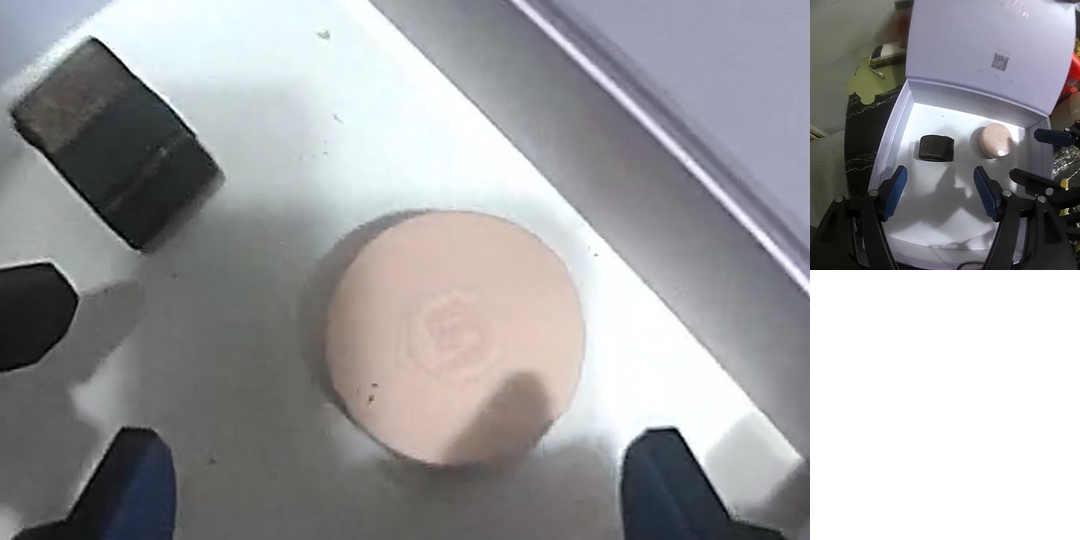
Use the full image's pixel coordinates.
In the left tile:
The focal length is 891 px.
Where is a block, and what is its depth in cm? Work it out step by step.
Position in the image: (117, 151)
Opposite edges: (45, 73), (186, 212)
Apparent span = √((186 - 45)² + (212 - 73)²) = 198 px
Real span ≈ 4.4 cm
Depth = focal length · real span / apparent span = 891 · 4.4 / 198 = 19.8 cm
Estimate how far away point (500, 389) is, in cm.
16.4
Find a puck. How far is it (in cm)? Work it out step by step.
Position in the image: (448, 339)
Opposite edges: (320, 339), (585, 339)
Apparent span = 585 - 320 = 265 px
Real span ≈ 5.1 cm
Depth = focal length · real span / apparent span = 891 · 5.1 / 265 = 17.1 cm
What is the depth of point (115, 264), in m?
0.206
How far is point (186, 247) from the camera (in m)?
0.206
